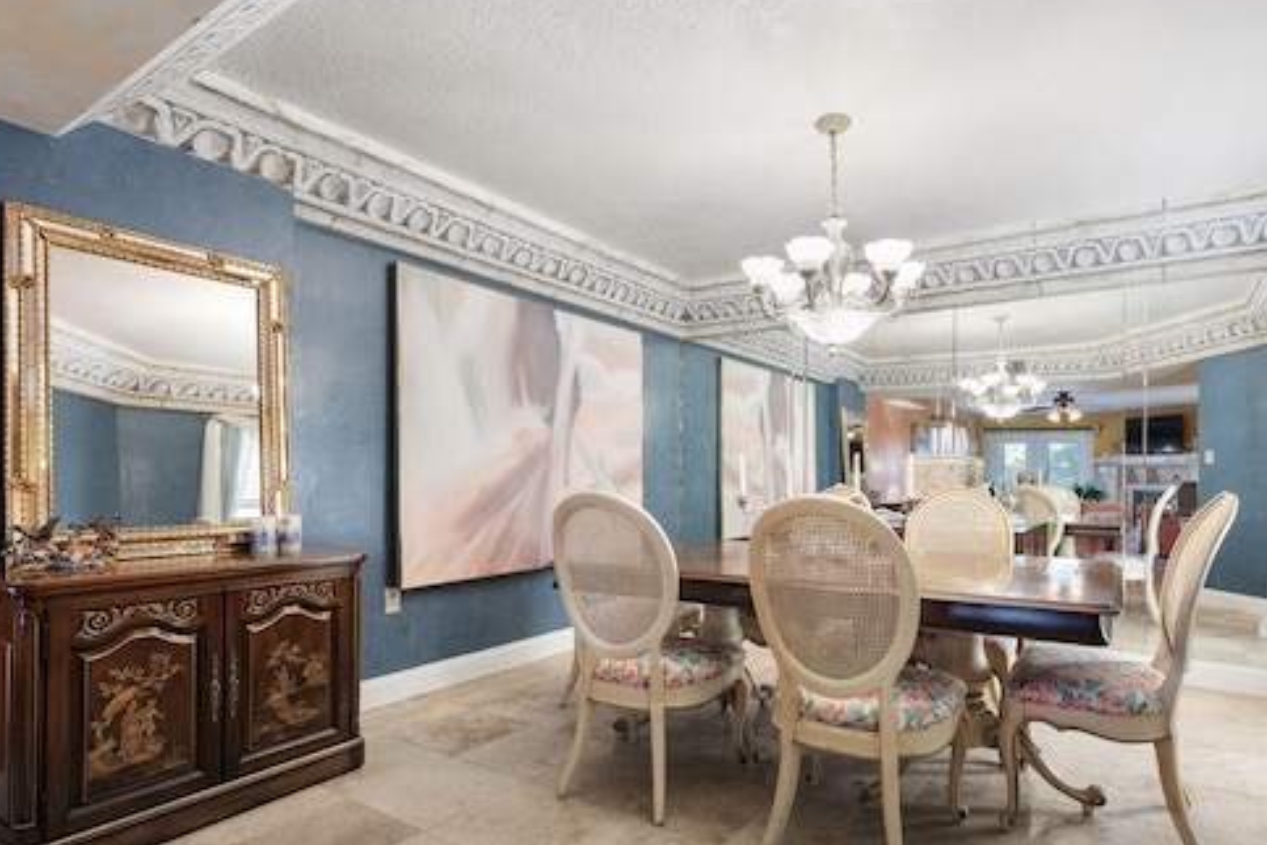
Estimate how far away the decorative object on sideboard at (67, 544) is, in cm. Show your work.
Opposite edges: (3, 547), (119, 543)
True span ≈ 34.8 cm
Span in the image = √((119 − 3)² + (547 − 543)²) = 116 px
Focal length ≈ 670 px
Distance = focal length × true span ÷ span in the image = 670 × 34.8 ÷ 116 = 201.0 cm
